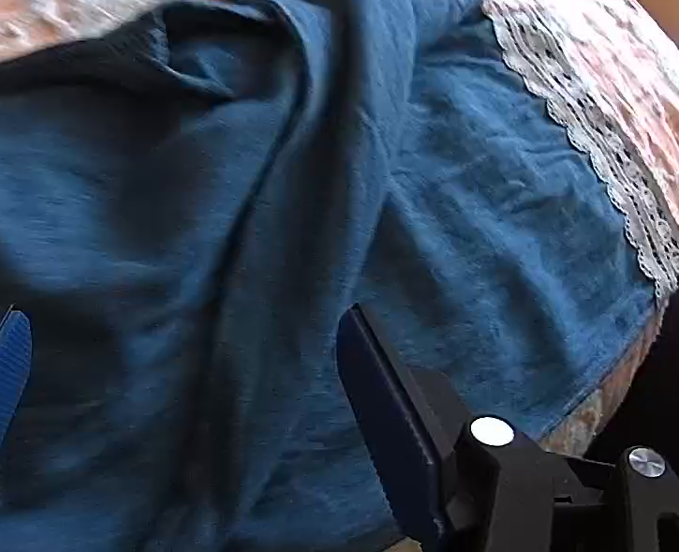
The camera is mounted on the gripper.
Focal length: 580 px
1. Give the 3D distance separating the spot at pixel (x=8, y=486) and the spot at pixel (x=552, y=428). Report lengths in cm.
19.4 centimetres
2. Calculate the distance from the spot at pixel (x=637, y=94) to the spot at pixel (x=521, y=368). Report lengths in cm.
26.0 centimetres
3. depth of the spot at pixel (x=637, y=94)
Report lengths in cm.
36.5 centimetres
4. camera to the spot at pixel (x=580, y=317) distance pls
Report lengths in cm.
24.6 centimetres
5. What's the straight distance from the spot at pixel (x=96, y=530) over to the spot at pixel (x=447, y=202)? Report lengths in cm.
17.1 centimetres
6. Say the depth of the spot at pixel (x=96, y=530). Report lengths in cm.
13.0 centimetres
